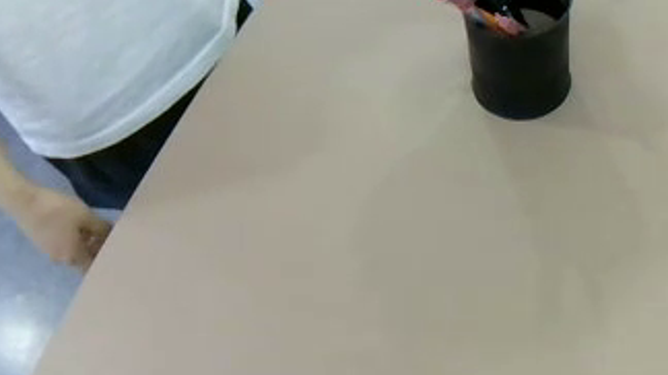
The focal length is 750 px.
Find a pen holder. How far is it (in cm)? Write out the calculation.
Pixel: (520, 71)
Endpoints: (468, 37), (567, 39)
Span in pixels = sqrt((567 - 468)^2 + (39 - 37)^2) = 99 px
True span: about 7.3 cm
Depth = focal length * true span / span in pixels = 750 * 7.3 / 99 = 55.3 cm
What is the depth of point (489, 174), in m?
0.574
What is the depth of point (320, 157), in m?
0.607
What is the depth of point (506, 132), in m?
0.589
